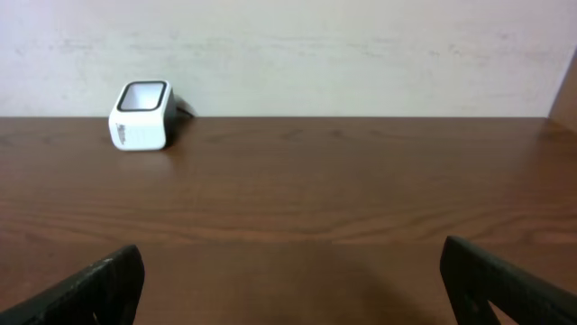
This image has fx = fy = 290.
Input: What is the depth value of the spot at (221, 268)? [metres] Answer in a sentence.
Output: From the look of it, the spot at (221, 268) is 0.287 m from the camera.
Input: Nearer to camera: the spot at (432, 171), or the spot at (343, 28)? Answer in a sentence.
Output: Between the spot at (432, 171) and the spot at (343, 28), the lens is nearest to the spot at (432, 171).
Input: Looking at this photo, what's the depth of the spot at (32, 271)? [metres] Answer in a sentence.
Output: The range from the camera to the spot at (32, 271) is 0.286 m.
